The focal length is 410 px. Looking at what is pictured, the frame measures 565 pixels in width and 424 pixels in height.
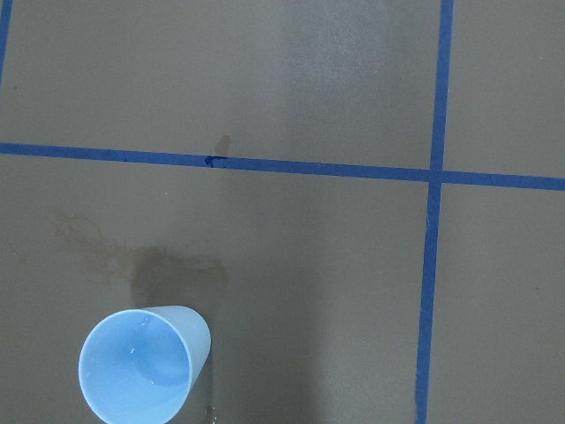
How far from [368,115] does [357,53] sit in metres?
0.054

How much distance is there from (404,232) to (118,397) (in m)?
0.246

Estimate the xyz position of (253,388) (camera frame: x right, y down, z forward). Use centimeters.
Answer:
(-2.4, 14.7, 33.6)

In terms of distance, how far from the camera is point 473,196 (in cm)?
32.7

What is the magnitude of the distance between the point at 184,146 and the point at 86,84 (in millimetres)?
108

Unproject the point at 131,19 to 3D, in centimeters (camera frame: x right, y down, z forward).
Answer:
(-13.5, -17.0, 36.3)

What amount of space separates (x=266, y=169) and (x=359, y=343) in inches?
6.38

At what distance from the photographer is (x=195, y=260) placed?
0.346 m

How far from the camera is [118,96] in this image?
36.0 centimetres

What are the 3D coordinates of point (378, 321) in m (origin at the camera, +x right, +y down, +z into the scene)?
(0.077, 0.089, 0.329)

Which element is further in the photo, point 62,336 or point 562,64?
point 62,336

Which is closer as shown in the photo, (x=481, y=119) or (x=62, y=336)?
(x=481, y=119)

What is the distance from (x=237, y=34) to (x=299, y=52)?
0.057 m

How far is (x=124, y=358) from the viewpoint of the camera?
313 mm

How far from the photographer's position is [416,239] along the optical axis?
0.329 meters

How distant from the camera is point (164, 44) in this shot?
0.359 meters

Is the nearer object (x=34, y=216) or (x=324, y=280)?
(x=324, y=280)

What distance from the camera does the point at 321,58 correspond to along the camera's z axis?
1.130 feet

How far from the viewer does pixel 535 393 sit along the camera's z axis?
31.5cm

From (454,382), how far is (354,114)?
0.754 feet

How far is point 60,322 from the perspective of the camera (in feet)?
1.164
